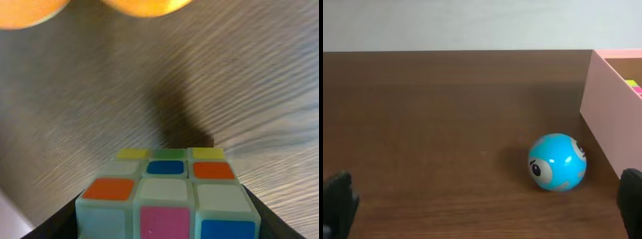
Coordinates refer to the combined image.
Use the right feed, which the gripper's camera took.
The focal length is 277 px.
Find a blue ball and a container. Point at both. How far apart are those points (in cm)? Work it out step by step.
Blue ball: pixel (557, 161), depth ≈ 26.4 cm
Container: pixel (633, 126), depth ≈ 28.6 cm
Difference across the image ≈ 9.0 cm
Depth difference = 28.6 - 26.4 = 2.2 cm
Distance = √(difference across the image² + depth difference²) = √(9.0² + 2.2²) = 9.3 cm
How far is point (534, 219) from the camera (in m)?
0.266
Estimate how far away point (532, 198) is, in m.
0.287
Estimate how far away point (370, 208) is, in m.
0.273
